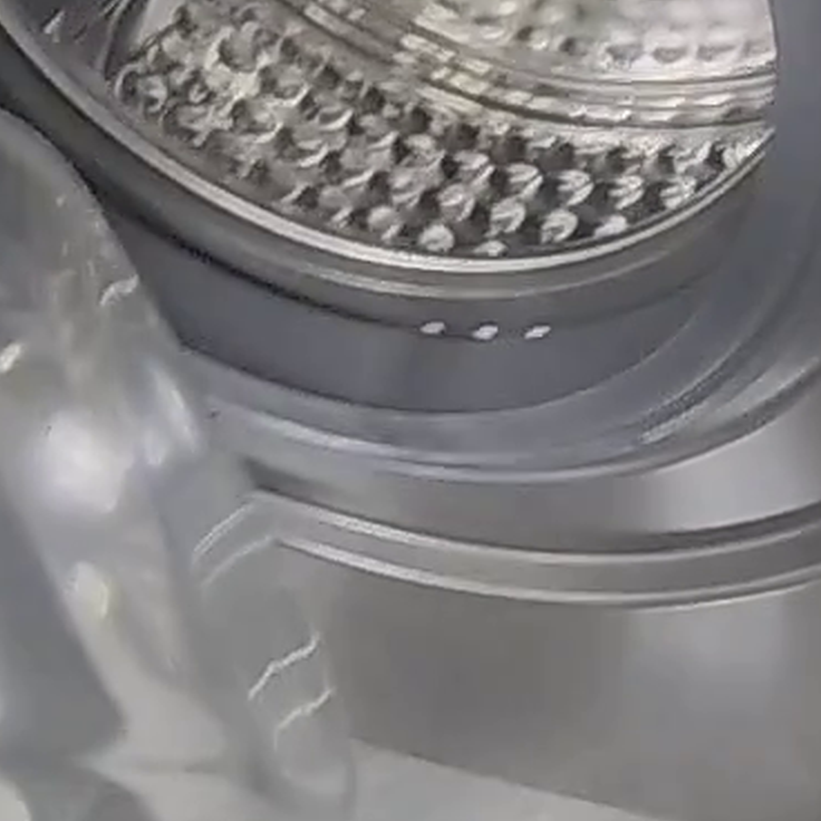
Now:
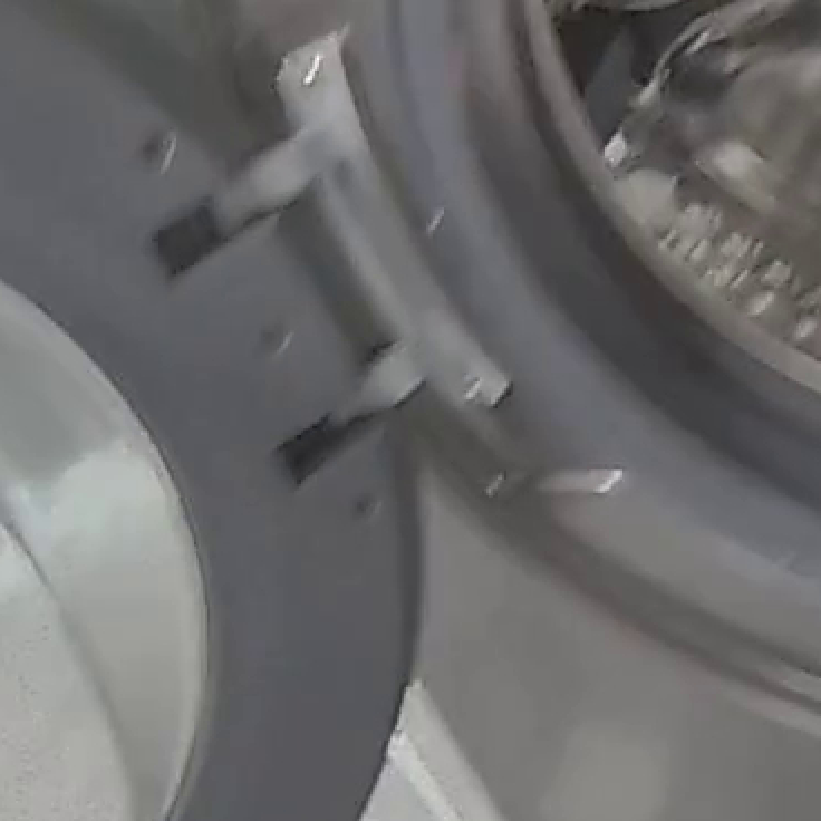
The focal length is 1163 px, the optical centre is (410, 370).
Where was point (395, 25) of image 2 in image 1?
out of view
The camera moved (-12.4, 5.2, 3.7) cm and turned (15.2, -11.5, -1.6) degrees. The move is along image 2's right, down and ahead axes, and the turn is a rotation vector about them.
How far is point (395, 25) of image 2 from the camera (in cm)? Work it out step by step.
Same point in image 1: out of view, so can't triangulate
Depth ≈ 32.3 cm
